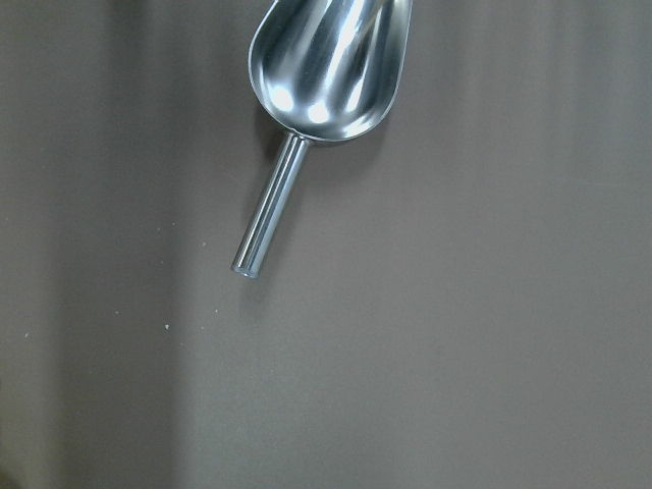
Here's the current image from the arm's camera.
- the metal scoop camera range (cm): 31.6
